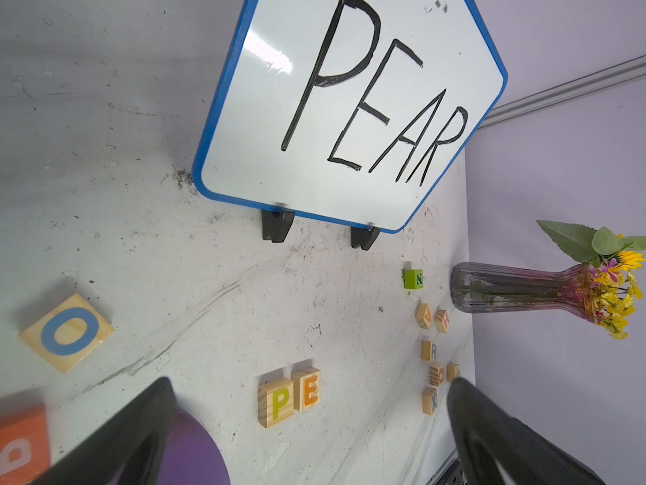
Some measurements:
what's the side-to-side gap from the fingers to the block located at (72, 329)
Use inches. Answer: 5.3 inches to the left.
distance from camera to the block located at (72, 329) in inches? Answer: Depth: 6.0 inches.
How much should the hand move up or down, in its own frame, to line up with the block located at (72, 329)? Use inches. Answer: It's 0.9 inches down.
